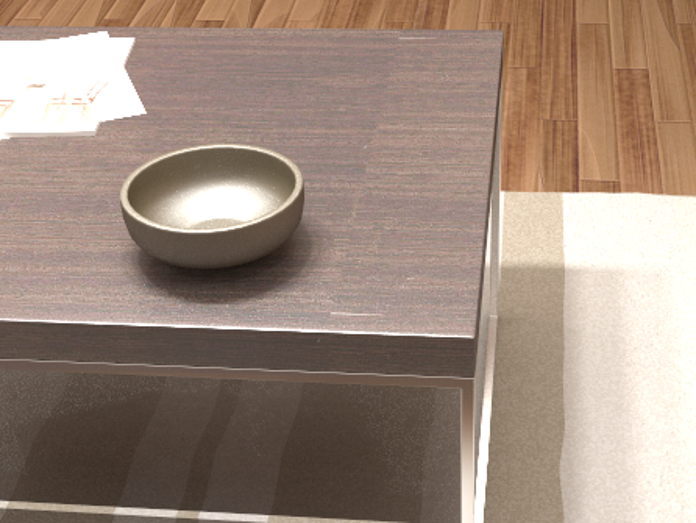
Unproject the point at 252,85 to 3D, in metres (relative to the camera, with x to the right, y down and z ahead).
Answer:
(-0.14, -0.26, 2.09)

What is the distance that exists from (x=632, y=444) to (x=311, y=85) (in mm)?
763

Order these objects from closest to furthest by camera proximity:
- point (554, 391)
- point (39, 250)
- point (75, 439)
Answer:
point (39, 250) → point (75, 439) → point (554, 391)

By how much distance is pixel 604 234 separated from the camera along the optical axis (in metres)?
2.74

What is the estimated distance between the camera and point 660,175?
2953 mm

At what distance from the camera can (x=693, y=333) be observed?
245 cm

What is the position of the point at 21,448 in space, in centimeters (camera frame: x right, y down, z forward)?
(-44, 25, 184)

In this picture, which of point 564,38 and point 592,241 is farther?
point 564,38

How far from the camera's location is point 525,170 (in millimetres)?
2998

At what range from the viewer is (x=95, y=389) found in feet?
6.38

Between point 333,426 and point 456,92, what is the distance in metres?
0.54

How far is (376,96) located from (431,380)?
621 millimetres

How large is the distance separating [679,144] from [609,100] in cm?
26

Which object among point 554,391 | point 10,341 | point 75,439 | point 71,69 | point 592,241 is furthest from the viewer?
point 592,241

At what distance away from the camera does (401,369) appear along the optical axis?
1.55 meters

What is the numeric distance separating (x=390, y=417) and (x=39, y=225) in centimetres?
53

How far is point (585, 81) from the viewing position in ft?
11.0

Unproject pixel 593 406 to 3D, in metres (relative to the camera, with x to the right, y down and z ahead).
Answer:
(0.41, 0.24, 2.28)

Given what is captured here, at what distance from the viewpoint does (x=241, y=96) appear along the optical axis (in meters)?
2.06

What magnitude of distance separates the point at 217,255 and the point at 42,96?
0.62m

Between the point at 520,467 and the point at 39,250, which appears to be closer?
the point at 39,250

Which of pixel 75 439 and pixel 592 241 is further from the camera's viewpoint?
pixel 592 241

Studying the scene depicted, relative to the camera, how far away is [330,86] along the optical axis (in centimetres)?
208
